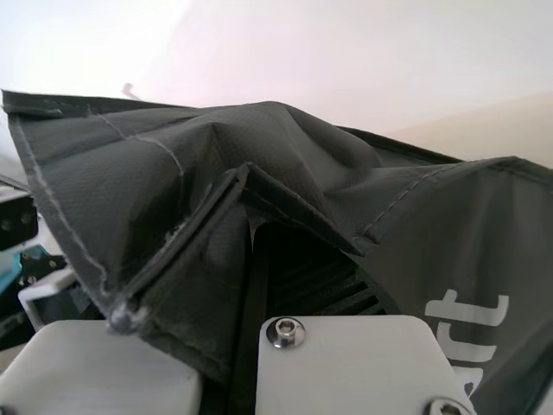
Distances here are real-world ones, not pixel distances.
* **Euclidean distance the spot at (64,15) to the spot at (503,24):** 713 millimetres.
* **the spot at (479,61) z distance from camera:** 433 millimetres.
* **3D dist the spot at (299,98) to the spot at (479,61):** 297 millimetres.
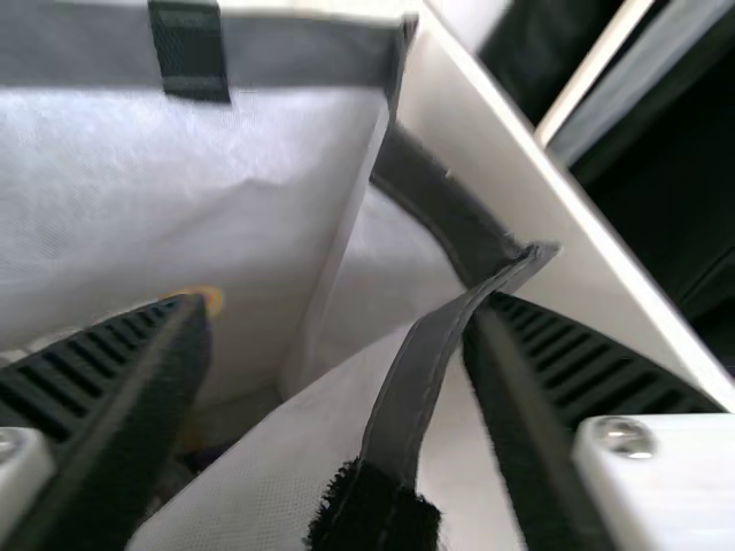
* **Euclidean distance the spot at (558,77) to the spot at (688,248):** 273 millimetres.
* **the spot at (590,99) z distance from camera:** 479 millimetres.
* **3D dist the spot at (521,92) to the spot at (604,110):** 159 millimetres.
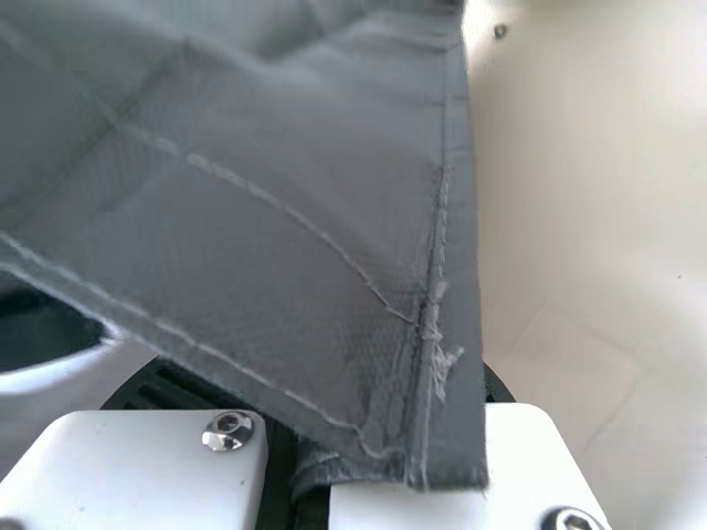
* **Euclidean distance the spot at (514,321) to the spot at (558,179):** 93 millimetres.
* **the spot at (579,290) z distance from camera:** 225 millimetres.
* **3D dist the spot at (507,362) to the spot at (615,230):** 90 millimetres.
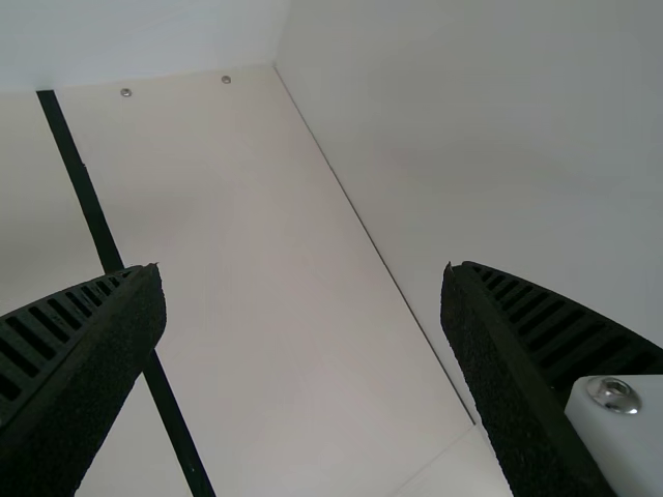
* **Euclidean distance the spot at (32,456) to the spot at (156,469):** 384 millimetres.
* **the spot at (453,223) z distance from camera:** 443 millimetres.
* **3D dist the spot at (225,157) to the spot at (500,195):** 351 millimetres.
